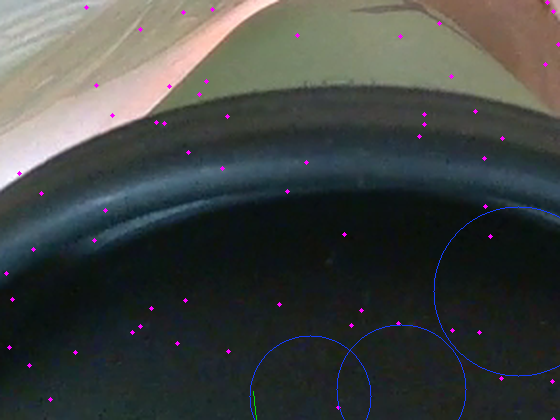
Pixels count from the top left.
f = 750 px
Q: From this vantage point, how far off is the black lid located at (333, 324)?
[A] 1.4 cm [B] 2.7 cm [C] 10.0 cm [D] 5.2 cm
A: D
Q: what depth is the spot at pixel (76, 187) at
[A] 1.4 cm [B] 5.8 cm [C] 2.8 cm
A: B
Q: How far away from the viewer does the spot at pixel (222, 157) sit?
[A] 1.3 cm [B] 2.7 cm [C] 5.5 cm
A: C
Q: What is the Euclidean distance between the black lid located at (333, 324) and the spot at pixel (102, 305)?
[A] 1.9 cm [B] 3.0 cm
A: A
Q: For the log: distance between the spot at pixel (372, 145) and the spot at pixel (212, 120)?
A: 1.2 cm
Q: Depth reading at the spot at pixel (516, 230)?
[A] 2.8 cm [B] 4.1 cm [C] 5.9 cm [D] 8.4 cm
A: C
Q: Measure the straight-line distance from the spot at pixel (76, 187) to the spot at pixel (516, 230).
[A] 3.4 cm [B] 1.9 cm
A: A
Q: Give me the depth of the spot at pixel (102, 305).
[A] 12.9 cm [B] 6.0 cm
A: B
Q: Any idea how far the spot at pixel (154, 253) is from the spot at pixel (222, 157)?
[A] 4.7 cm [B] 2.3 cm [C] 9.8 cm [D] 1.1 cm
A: D
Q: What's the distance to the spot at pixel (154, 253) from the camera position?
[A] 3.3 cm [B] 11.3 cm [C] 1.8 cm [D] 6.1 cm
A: D
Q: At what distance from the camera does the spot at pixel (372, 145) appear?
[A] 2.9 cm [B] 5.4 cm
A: B
